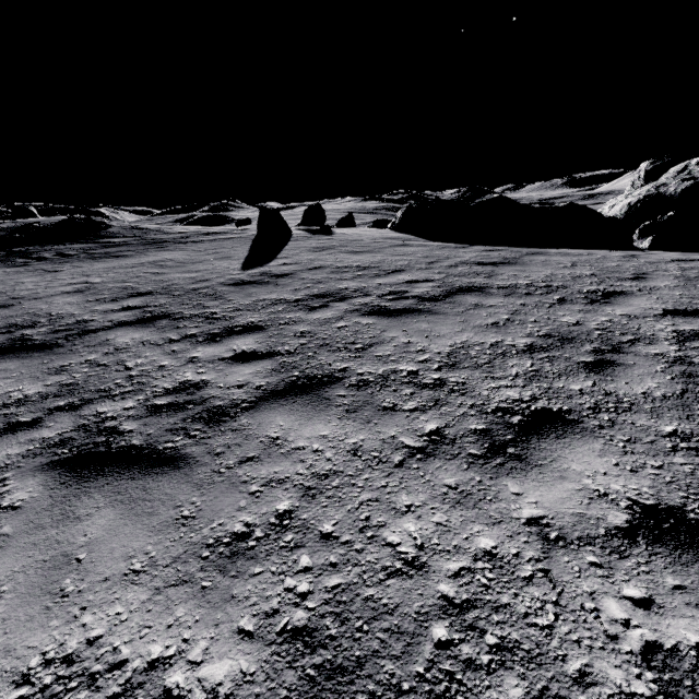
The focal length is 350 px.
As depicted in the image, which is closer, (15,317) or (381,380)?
(381,380)

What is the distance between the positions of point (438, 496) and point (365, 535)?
0.55 m

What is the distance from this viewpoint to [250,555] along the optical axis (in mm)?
1979

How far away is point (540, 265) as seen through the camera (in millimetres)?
7844

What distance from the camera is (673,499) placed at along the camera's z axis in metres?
2.10

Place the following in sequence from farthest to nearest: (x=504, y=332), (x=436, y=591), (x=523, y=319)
(x=523, y=319)
(x=504, y=332)
(x=436, y=591)

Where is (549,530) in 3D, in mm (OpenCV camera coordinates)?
(1133, 1022, 1977)

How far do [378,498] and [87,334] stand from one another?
18.9 feet

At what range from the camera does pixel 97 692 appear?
1.47 metres

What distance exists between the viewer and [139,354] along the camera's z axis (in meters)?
4.80

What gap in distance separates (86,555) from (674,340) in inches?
226

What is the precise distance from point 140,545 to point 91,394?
2.48 metres

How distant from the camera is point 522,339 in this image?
4.32 m

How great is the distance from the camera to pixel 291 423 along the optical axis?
10.2ft

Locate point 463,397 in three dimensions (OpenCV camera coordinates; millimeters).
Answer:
(1066, 444, 3266)

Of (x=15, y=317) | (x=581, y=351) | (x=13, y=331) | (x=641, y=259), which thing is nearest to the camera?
(x=581, y=351)

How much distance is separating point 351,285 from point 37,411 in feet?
17.4

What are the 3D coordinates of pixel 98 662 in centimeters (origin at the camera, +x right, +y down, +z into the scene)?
(-112, 140, 157)

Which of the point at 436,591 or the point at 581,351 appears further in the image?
the point at 581,351

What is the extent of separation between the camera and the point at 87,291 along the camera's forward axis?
28.3 ft

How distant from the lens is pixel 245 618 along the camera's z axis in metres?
1.68

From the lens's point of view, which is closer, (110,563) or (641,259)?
(110,563)

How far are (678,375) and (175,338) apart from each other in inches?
240
